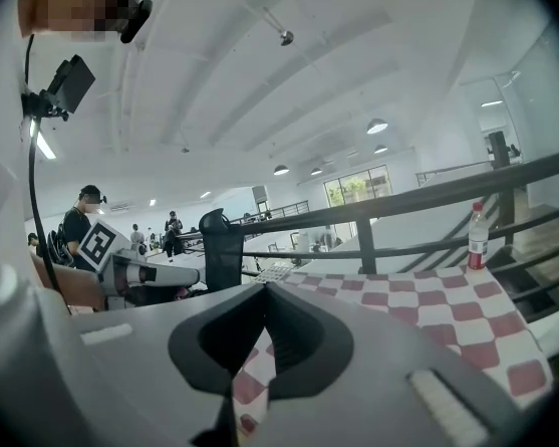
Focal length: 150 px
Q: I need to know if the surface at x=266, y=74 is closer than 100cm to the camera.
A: no
